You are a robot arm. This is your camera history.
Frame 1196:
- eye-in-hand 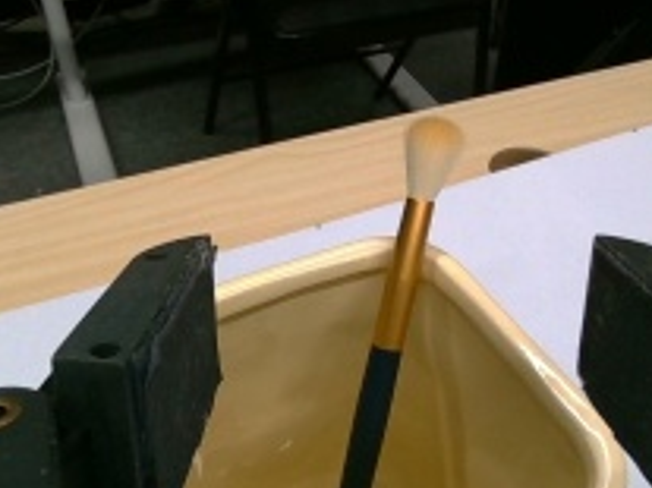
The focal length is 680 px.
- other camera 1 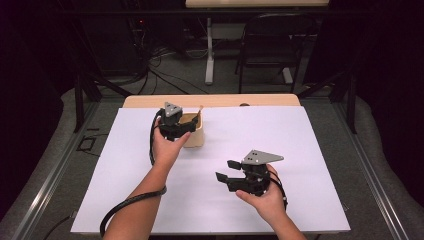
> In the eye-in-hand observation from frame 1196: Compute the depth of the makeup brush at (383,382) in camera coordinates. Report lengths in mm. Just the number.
153
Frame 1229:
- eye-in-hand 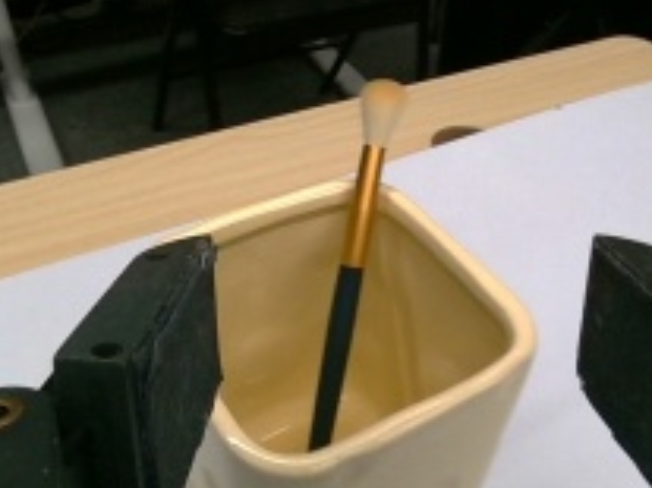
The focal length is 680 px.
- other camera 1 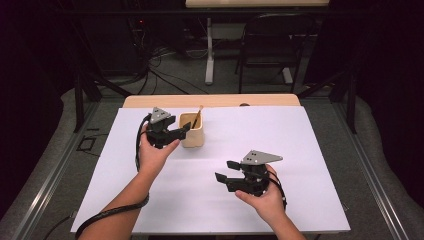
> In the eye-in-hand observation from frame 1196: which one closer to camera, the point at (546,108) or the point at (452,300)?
point at (452,300)
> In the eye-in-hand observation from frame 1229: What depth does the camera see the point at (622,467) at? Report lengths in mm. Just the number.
255
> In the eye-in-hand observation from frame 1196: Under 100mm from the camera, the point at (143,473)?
Yes.
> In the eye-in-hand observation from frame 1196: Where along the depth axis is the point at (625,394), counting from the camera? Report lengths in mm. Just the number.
92
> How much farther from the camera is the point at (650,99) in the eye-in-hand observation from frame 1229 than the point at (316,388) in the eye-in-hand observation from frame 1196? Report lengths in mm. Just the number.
288
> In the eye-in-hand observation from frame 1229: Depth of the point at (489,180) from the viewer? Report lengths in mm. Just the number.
390
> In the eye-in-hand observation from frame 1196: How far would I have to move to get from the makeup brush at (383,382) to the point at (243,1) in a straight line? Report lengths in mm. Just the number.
1020
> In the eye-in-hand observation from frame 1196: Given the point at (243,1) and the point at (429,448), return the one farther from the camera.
point at (243,1)
